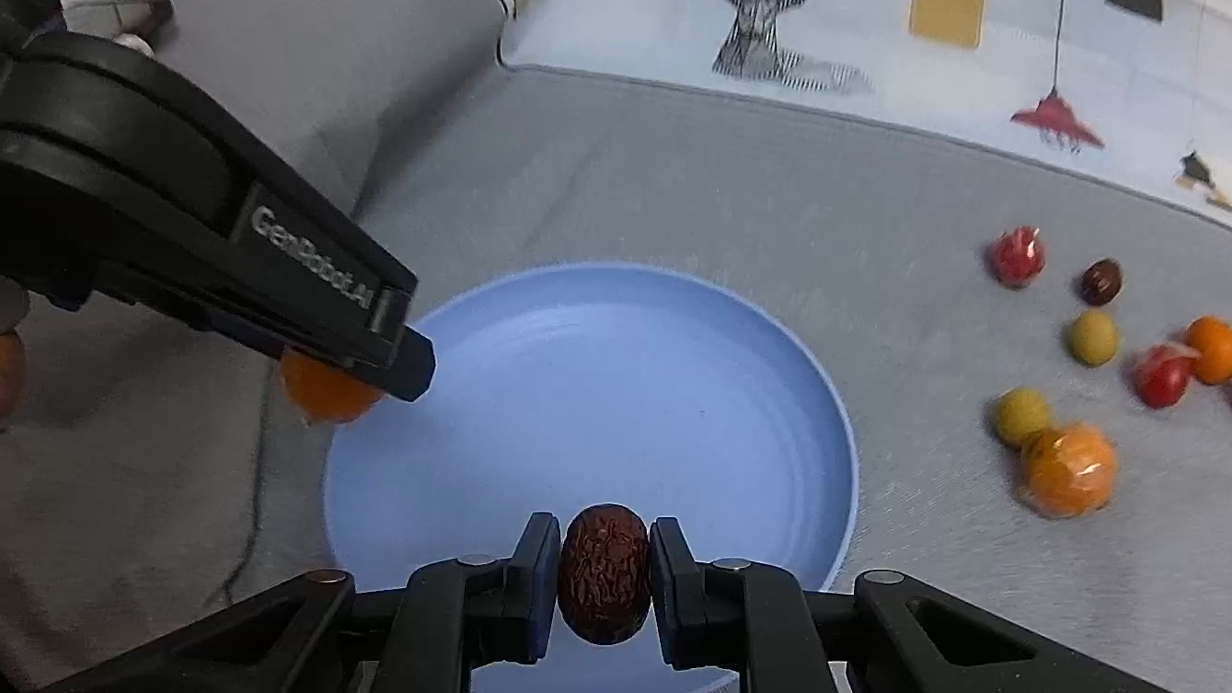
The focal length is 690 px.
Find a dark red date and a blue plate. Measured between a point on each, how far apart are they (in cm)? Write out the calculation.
Dark red date: pixel (604, 591), depth ≈ 11.8 cm
Blue plate: pixel (639, 387), depth ≈ 29.3 cm
Offset across the image ≈ 3.5 cm
Depth offset = 29.3 - 11.8 = 17.5 cm
Total distance = sqrt(offset across the image^2 + depth offset^2) = sqrt(3.5^2 + 17.5^2) = 17.8 cm
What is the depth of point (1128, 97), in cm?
41.2
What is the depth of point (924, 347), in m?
0.306
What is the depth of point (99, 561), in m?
0.195
